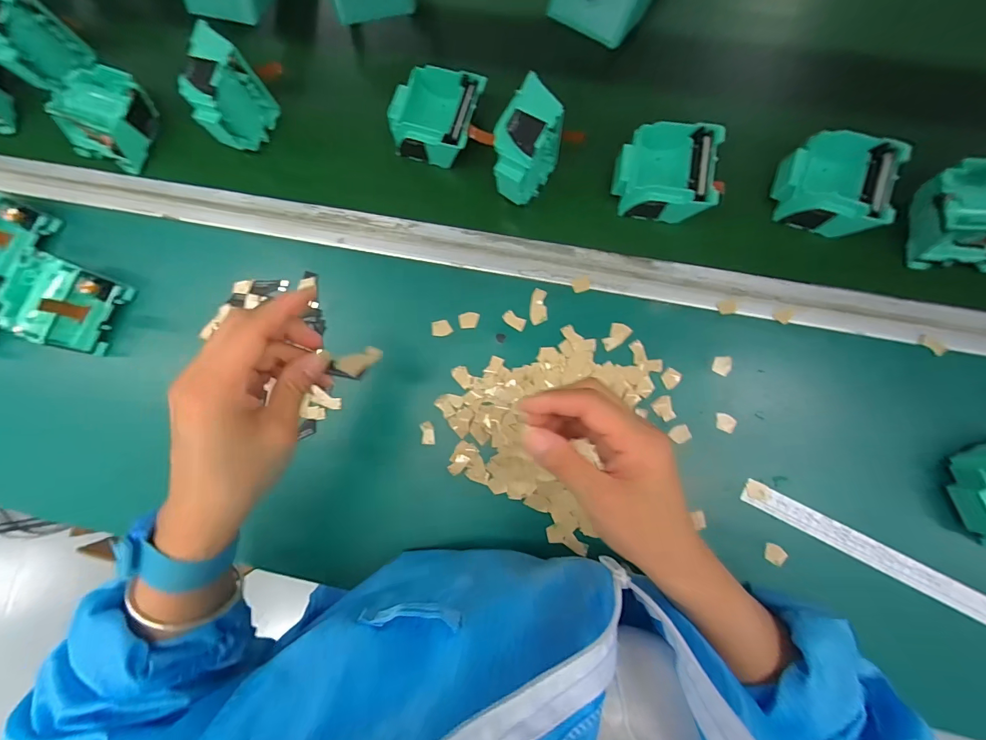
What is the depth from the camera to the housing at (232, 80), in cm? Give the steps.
Edges: (190, 36), (269, 140)
Real span parallel to the image plane: about 12.1 cm
Span in pixels = sqrt((269 - 190)^2 + (140 - 36)^2) = 131 px
Focal length: about 420 px
Depth = focal length * real span / span in pixels = 420 * 12.1 / 131 = 38.8 cm
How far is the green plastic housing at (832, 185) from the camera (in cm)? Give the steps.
Edges: (771, 185), (895, 184)
Real span parallel to the image plane: about 10.5 cm
Span in pixels = sqrt((895 - 771)^2 + (185 - 184)^2) = 124 px
Depth = focal length * real span / span in pixels = 420 * 10.5 / 124 = 35.6 cm
